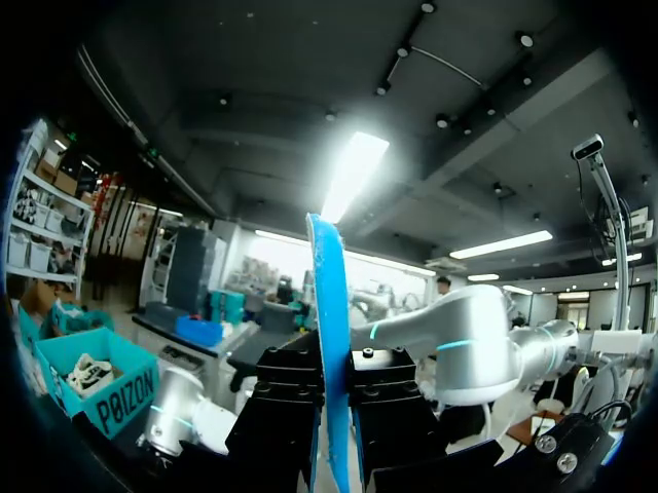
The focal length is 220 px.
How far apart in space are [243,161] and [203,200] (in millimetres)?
1331

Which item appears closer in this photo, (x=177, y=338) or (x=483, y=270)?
(x=177, y=338)

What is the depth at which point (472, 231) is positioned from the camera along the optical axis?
11.486 feet

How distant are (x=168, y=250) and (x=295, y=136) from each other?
3190 mm

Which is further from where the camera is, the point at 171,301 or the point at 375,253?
the point at 375,253

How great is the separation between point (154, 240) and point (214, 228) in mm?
1511

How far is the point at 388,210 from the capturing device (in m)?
3.13

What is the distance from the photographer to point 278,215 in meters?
4.63

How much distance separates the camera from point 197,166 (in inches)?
119.92

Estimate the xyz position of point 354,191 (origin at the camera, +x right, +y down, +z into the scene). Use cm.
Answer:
(24.0, -74.6, 260.5)

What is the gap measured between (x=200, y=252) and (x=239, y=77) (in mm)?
1951

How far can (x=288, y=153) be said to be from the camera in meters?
2.83

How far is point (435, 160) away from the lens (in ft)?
6.93

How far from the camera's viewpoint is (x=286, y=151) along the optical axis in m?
2.79

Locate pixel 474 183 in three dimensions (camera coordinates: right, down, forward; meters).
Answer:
(2.015, -0.992, 2.556)

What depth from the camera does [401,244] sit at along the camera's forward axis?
4732 mm

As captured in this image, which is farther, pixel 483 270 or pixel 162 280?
pixel 483 270

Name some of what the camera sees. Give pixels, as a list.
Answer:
- blue insole [327,297]
